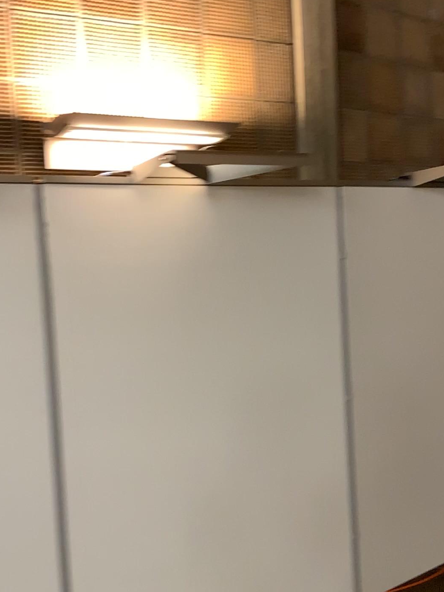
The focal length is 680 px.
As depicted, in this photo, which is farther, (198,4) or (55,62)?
(198,4)

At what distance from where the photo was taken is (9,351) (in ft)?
7.27

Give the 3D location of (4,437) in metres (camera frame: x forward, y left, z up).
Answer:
(2.21, 0.70, -0.46)

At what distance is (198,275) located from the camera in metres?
2.53

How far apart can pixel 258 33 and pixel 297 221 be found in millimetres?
869

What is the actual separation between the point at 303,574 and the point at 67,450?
3.86ft

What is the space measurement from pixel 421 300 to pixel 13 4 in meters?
2.12

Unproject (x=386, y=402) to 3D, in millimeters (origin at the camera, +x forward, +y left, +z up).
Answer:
(3032, -740, -481)

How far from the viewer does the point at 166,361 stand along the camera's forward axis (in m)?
2.49

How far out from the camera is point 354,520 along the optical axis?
9.60 ft

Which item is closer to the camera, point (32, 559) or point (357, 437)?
point (32, 559)

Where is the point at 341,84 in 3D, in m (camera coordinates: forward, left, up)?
(3.18, -0.57, 1.00)

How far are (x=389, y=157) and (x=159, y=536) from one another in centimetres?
213

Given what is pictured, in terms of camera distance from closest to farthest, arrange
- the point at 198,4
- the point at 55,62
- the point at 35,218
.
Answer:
the point at 35,218 < the point at 55,62 < the point at 198,4

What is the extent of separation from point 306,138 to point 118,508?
1.75 meters

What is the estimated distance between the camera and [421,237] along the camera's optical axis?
3155 mm

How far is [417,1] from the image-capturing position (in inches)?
138

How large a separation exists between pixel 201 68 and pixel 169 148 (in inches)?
16.5

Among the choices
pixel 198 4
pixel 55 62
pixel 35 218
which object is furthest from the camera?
pixel 198 4

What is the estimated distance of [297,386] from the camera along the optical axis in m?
2.76

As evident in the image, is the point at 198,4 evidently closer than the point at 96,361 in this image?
No

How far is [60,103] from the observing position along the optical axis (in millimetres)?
2510

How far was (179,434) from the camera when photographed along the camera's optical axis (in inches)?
99.2
